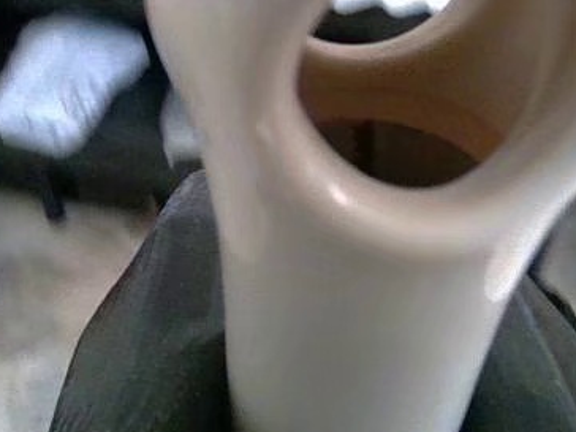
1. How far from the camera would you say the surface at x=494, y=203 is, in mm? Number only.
62
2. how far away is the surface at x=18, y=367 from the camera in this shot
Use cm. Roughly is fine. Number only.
107
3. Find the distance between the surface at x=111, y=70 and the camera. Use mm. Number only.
888
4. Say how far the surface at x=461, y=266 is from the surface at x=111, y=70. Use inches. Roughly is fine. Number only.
35
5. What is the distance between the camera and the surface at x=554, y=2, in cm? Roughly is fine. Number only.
6
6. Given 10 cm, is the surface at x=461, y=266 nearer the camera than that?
Yes
